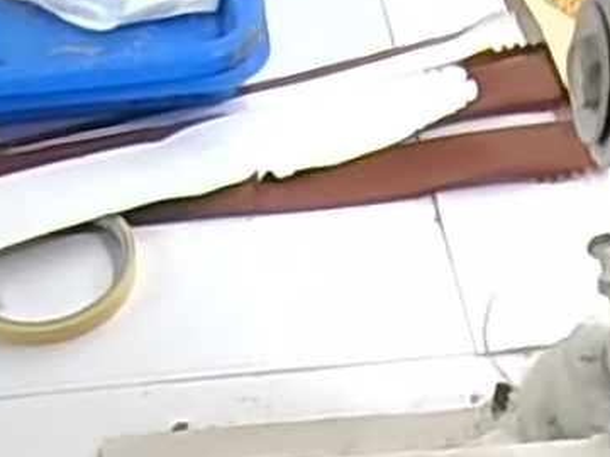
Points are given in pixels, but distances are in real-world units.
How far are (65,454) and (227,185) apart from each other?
0.556 ft

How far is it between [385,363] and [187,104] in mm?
196

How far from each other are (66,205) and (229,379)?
0.134 meters

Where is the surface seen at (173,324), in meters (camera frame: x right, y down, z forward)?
(-0.062, 0.045, 0.562)

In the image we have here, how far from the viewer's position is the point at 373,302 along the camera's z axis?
56.9cm

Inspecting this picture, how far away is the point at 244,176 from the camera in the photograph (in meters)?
0.614

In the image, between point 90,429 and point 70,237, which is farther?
point 70,237

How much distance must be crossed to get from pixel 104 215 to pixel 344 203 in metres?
0.122

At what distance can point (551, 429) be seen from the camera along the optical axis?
475 millimetres

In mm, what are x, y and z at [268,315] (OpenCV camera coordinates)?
(-17, 41, 565)

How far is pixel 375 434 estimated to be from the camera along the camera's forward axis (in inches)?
20.40

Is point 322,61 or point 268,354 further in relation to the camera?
point 322,61

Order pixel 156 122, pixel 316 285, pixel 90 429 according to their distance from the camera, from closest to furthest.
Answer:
pixel 90 429
pixel 316 285
pixel 156 122

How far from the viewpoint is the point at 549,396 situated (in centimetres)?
48.0

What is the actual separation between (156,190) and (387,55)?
167 mm

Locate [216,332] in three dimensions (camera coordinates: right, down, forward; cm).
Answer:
(-4.2, 4.9, 55.9)

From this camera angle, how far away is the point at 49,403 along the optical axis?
528 mm

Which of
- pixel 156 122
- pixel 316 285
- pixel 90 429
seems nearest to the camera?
pixel 90 429

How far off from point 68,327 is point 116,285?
1.31 inches

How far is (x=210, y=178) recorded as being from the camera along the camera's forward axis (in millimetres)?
613

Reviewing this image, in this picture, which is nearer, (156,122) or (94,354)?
(94,354)

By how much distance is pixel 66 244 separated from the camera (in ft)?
1.949

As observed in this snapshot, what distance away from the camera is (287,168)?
619mm
